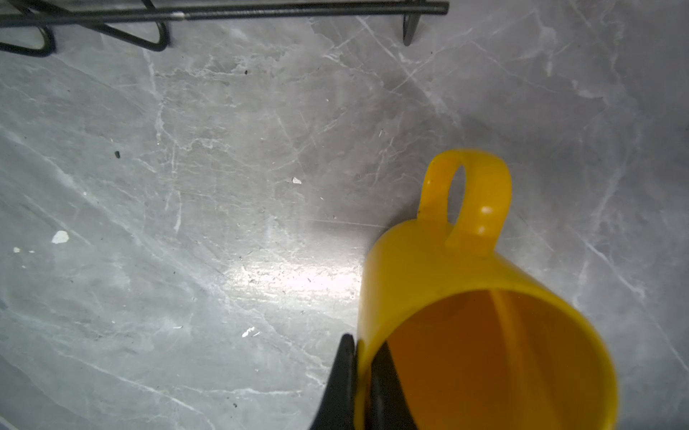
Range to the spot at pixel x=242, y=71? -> 15.3 cm
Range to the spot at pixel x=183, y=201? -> 16.7 cm
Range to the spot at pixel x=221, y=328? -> 18.2 cm
